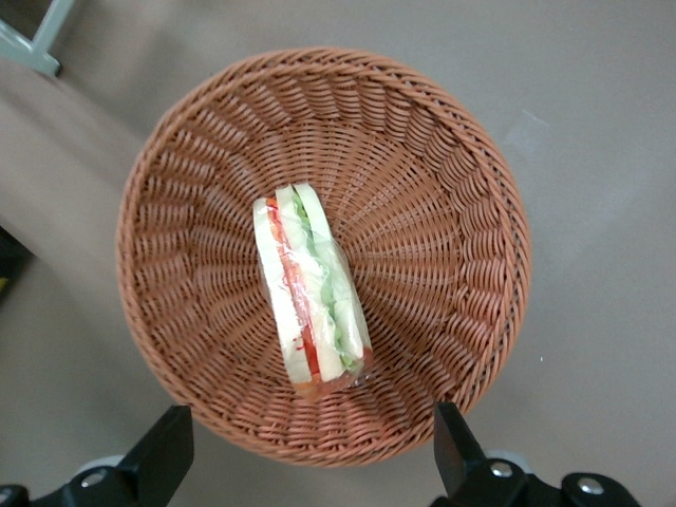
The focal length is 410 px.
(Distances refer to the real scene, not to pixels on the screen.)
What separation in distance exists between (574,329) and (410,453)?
6.70 inches

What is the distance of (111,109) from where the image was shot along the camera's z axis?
0.346 m

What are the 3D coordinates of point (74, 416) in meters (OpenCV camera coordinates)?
(-0.253, 0.149, 0.386)

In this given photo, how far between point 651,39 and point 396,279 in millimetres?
250

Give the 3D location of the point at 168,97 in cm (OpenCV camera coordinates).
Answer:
(-14.4, -13.5, 33.9)

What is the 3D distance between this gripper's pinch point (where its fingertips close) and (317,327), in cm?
6.8

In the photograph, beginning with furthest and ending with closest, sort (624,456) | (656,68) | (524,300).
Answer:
1. (624,456)
2. (656,68)
3. (524,300)

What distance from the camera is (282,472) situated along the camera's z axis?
1.206ft

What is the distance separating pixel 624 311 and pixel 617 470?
0.133 metres

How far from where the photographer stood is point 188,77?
0.335 meters

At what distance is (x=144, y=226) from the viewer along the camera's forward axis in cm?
30.7

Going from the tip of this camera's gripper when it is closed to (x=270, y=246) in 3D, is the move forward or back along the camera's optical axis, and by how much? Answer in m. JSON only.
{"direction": "forward", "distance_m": 0.106}

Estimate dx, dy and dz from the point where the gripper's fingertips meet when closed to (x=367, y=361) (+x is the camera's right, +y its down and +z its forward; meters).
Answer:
(0.027, 0.006, 0.072)

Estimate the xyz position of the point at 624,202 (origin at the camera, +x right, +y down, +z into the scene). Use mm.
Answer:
(214, -43, 307)

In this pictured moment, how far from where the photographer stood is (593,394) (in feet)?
1.072

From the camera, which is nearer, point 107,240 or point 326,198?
point 326,198

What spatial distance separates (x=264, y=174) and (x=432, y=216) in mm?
133

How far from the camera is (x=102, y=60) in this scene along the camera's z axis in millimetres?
342

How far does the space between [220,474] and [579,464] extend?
312 mm

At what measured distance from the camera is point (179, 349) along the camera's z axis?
0.321m

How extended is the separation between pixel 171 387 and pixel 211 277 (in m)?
0.090

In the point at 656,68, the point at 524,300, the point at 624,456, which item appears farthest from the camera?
the point at 624,456

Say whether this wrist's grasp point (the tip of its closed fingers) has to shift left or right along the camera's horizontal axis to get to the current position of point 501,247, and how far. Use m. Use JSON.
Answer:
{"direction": "right", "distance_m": 0.118}

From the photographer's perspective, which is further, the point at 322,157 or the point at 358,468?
the point at 358,468

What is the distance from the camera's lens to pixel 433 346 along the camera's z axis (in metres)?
0.320

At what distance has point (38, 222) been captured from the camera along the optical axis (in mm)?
367
